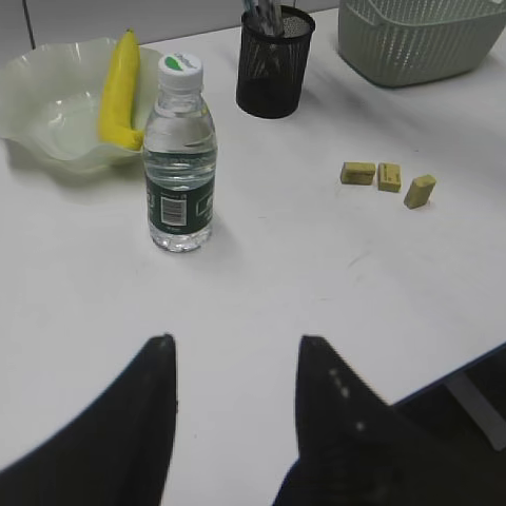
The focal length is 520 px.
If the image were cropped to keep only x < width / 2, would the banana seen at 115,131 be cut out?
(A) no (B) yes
A
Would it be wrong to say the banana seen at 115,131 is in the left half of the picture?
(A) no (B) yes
A
